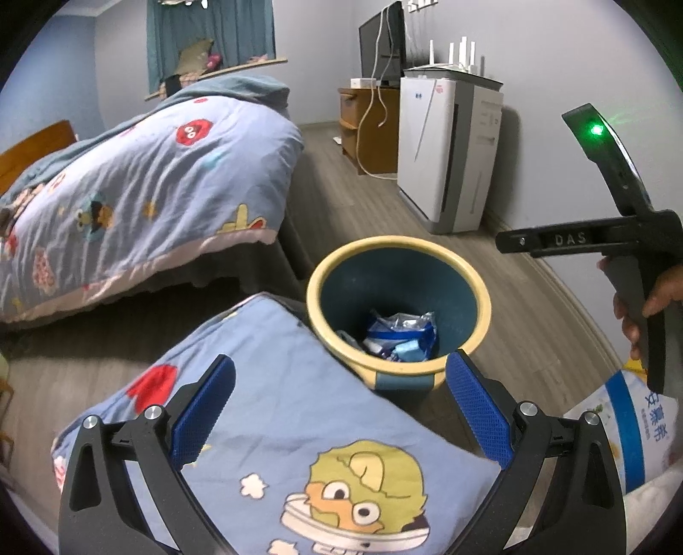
- viewer distance to the white air purifier at 448,150: 71.1 centimetres.
- depth reading for the bed at 128,192: 38.7 centimetres.
- shallower of the cartoon-print pillow at 299,427 and the wooden cabinet at 367,124: The cartoon-print pillow.
